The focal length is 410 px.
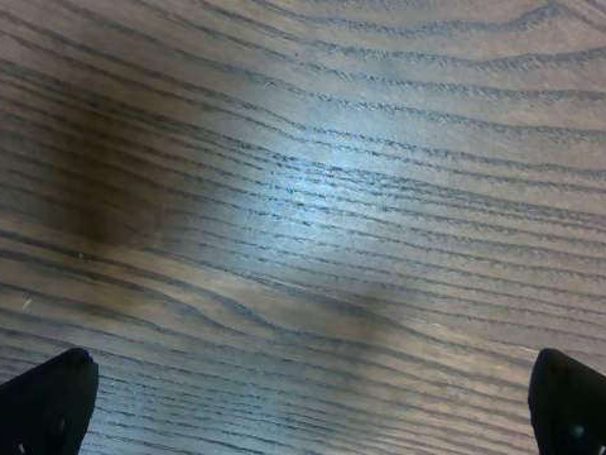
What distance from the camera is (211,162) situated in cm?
12.5

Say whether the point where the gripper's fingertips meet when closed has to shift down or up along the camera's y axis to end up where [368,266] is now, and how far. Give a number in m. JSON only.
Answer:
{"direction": "up", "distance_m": 0.021}

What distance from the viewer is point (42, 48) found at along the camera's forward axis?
4.41 inches

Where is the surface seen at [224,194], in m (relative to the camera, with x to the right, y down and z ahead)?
(-0.024, -0.010, 0.127)

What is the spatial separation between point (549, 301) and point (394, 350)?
0.218 feet

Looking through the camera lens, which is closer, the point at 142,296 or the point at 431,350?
the point at 142,296

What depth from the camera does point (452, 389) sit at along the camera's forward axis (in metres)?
0.15

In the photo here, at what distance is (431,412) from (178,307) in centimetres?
10.1

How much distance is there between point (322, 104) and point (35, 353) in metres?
0.12

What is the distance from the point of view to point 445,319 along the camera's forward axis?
0.15 metres

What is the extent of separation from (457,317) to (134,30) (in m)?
0.14

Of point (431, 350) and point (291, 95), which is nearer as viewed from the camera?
point (291, 95)

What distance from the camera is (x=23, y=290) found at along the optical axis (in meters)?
0.12

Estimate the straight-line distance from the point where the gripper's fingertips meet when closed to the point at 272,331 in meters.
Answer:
0.04

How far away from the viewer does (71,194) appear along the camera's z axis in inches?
4.64

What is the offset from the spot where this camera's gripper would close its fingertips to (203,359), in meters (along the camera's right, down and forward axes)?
(-0.032, 0.008, 0.037)

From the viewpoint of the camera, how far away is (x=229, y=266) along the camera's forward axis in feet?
0.43

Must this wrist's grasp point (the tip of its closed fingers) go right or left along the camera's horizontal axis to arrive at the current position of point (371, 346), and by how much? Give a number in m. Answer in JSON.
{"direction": "right", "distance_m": 0.024}

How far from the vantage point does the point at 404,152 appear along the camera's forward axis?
0.14m

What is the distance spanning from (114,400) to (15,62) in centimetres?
10.2

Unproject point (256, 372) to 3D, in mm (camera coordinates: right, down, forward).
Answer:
(-15, 48, 136)

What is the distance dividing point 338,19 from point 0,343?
14.0 centimetres

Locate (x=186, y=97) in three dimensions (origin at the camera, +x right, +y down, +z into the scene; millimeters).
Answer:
(-34, -38, 121)

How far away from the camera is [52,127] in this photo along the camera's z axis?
0.377 feet

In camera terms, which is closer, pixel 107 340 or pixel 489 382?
pixel 107 340
